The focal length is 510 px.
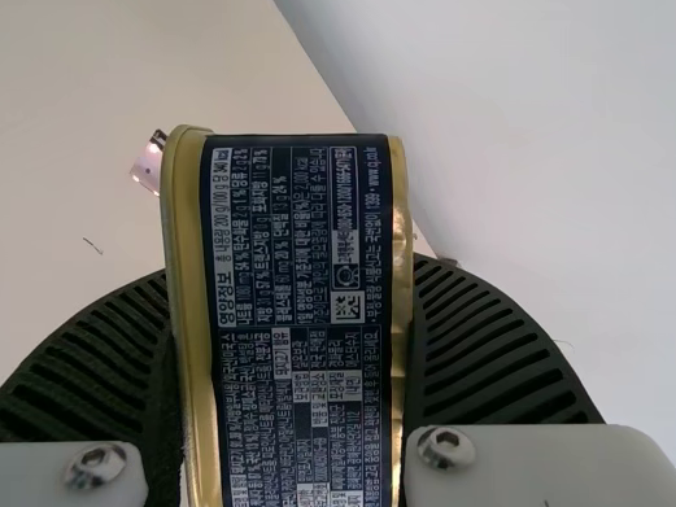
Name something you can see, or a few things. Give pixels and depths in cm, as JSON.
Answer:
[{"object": "can", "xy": [304, 326], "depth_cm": 10.1}]

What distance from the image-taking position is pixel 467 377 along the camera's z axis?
8.7 centimetres

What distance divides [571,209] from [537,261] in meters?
0.162

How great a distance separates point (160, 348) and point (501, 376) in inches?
2.48

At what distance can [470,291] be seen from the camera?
0.365 feet

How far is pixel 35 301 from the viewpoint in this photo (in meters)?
0.419

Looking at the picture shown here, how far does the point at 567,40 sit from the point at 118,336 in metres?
0.556

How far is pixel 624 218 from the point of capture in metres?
0.685

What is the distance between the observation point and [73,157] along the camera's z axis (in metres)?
0.418

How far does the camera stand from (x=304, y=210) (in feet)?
0.319

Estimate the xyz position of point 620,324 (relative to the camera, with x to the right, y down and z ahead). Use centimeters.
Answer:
(52.2, 13.2, 92.4)

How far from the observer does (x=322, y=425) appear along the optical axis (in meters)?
0.105

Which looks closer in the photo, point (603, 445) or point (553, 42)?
point (603, 445)

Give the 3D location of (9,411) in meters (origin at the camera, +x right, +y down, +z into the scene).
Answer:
(-0.051, 0.025, 0.079)

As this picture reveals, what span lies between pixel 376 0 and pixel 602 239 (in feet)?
1.539

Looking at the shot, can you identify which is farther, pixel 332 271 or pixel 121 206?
pixel 121 206

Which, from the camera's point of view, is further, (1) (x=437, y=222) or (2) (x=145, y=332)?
(1) (x=437, y=222)

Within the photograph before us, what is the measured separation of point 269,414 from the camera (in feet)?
0.342
